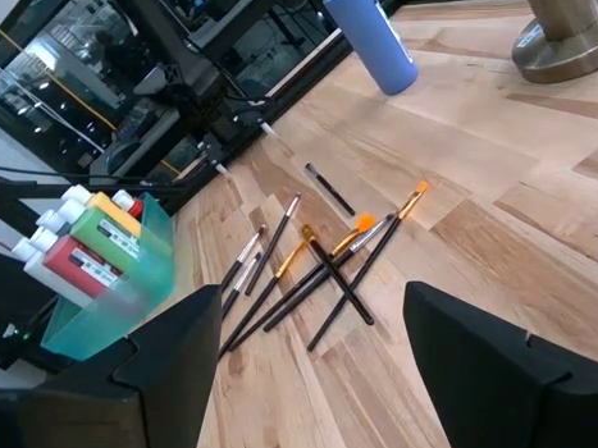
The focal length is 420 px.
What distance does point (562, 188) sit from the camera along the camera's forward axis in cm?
27.4

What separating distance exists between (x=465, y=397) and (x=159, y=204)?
72.2cm

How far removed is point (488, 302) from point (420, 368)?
17.8 cm

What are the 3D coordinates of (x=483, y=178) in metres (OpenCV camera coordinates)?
(0.142, -0.035, 0.325)

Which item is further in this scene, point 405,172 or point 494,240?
point 405,172

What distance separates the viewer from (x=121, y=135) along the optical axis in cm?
127.6

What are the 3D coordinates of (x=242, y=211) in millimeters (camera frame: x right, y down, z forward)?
(-78, -17, 568)

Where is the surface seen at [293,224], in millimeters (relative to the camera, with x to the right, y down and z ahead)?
(-6, 1, 460)

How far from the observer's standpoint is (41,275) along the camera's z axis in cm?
50.0

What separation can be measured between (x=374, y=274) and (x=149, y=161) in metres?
0.925

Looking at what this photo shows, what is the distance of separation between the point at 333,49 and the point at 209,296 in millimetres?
743

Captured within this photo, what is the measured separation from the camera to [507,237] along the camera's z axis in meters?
0.276

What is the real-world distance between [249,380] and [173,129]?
0.906m

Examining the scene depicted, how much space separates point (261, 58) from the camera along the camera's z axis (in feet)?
14.018

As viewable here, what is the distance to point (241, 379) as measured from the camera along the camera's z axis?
345 millimetres

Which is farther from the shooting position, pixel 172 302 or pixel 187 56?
pixel 187 56

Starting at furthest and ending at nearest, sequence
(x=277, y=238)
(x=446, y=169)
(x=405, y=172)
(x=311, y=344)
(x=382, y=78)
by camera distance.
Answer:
(x=382, y=78) → (x=277, y=238) → (x=405, y=172) → (x=446, y=169) → (x=311, y=344)

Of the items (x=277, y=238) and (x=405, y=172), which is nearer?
(x=405, y=172)

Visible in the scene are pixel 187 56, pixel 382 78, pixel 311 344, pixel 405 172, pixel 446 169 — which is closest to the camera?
pixel 311 344

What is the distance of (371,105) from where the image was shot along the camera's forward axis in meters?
0.531

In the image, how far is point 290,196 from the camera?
0.511m

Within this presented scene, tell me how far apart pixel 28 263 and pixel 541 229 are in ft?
1.795

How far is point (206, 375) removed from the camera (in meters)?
0.089
